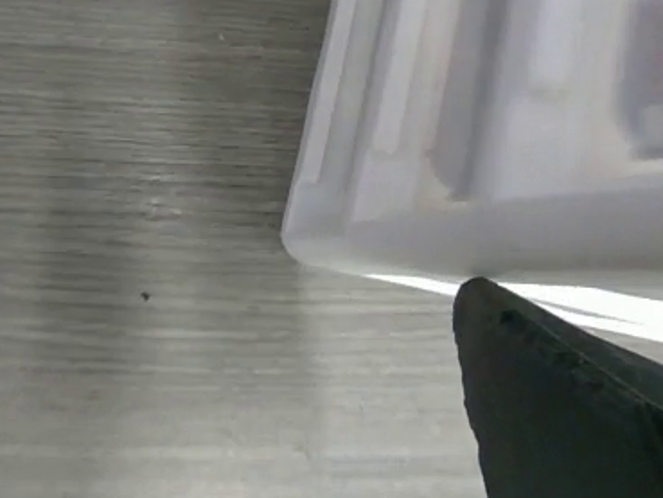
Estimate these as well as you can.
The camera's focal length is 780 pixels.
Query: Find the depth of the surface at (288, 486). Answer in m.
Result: 0.240m from the camera.
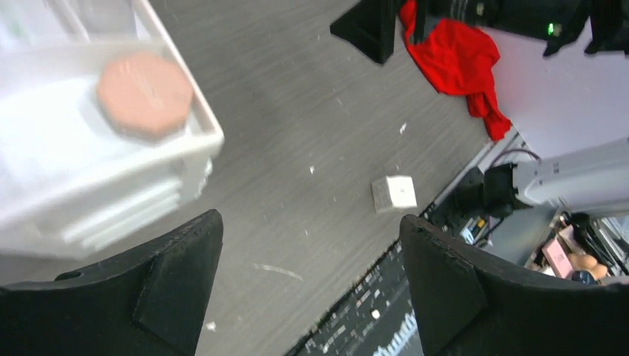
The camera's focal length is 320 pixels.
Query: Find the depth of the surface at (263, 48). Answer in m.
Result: 0.569m from the camera.
